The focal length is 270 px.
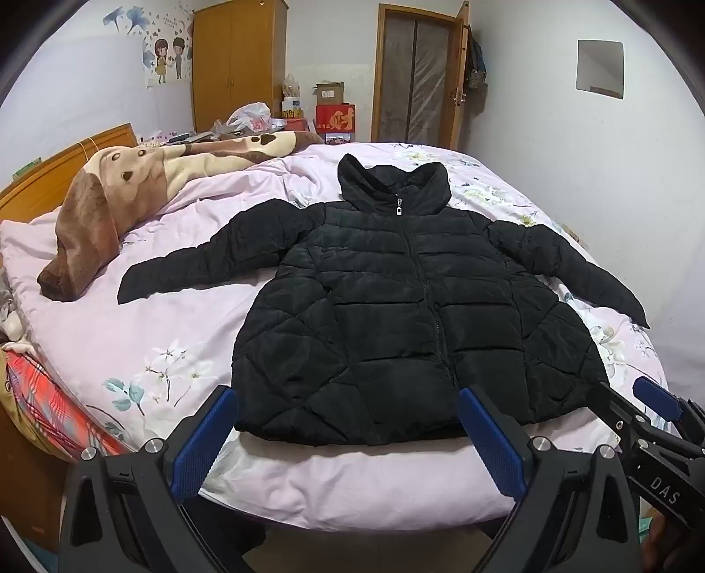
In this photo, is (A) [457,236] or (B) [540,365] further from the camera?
(A) [457,236]

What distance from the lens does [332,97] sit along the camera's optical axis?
7.002 feet

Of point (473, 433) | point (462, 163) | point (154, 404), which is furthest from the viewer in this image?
point (462, 163)

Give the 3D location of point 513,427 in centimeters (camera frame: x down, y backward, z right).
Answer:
(4.2, -7.6, 5.7)

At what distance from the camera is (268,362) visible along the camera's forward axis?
0.910 ft

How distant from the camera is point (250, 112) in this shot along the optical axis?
5.267 ft

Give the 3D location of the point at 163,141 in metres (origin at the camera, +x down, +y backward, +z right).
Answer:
(-1.173, -1.293, -1.312)

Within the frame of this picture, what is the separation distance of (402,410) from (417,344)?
0.09 meters

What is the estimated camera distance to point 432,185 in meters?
0.61

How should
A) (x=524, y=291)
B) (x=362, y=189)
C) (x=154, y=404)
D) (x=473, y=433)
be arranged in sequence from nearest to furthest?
(x=473, y=433) → (x=154, y=404) → (x=524, y=291) → (x=362, y=189)

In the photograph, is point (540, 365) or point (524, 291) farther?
point (524, 291)

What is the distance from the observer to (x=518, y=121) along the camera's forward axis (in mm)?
1390

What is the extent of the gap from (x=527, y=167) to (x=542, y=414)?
195.9 centimetres

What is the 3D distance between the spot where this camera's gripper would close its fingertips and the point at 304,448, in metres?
0.17

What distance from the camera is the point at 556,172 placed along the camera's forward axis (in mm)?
1153

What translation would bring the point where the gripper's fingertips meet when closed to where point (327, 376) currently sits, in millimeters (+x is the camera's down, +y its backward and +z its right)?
(38, -153, -24)

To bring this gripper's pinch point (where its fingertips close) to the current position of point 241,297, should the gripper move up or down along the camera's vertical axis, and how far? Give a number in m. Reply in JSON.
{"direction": "up", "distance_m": 0.053}

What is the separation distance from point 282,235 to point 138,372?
1.108 ft

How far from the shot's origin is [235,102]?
69.87 inches

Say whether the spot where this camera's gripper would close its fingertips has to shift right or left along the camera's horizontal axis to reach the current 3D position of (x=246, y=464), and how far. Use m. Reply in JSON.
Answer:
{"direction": "left", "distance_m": 0.106}

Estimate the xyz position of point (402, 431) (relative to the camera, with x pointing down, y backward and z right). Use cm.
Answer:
(12.1, -24.6, 5.2)

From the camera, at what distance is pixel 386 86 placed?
2.28 m

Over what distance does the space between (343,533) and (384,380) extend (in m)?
0.18

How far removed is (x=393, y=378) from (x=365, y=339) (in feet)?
0.20

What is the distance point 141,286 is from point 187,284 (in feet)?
0.38

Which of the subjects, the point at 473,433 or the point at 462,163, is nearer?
the point at 473,433

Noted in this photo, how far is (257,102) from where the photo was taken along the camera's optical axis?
5.938ft
